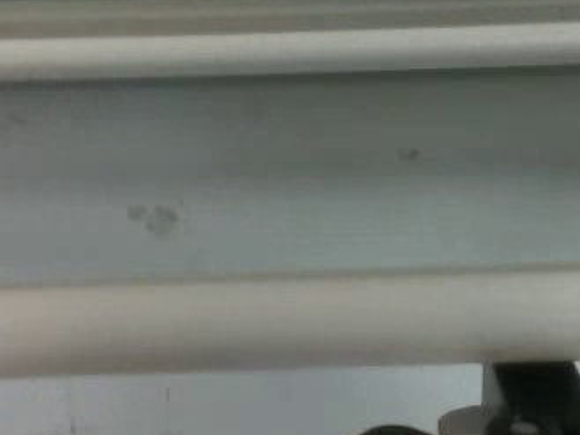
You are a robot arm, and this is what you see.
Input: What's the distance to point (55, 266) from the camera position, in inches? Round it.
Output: 16
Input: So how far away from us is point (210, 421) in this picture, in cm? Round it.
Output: 36
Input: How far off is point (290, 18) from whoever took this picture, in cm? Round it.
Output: 39
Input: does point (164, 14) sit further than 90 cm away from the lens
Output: no
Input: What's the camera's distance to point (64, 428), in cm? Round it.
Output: 36
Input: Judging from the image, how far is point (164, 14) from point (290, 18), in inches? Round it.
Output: 2
